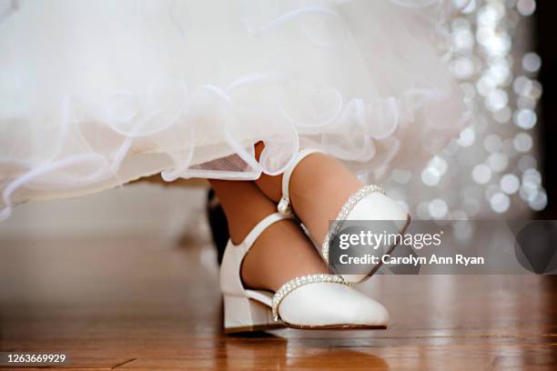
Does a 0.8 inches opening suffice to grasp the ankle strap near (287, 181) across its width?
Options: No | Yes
Yes
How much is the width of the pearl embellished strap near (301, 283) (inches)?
0.3 inches.
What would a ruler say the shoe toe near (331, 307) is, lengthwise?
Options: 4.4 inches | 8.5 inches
4.4 inches
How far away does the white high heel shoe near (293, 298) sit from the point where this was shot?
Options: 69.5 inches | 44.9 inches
44.9 inches
